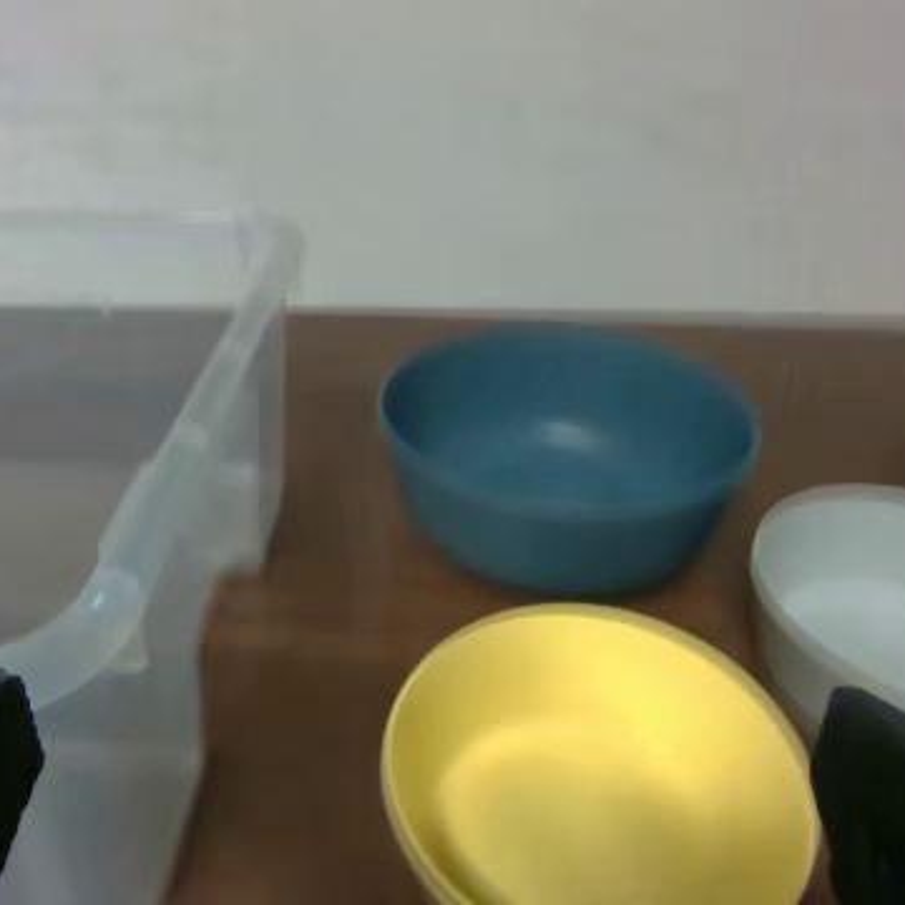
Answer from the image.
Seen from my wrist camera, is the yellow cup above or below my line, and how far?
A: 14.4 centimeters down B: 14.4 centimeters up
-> A
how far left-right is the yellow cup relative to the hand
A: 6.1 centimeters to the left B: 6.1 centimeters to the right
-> B
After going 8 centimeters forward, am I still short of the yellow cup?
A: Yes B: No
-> A
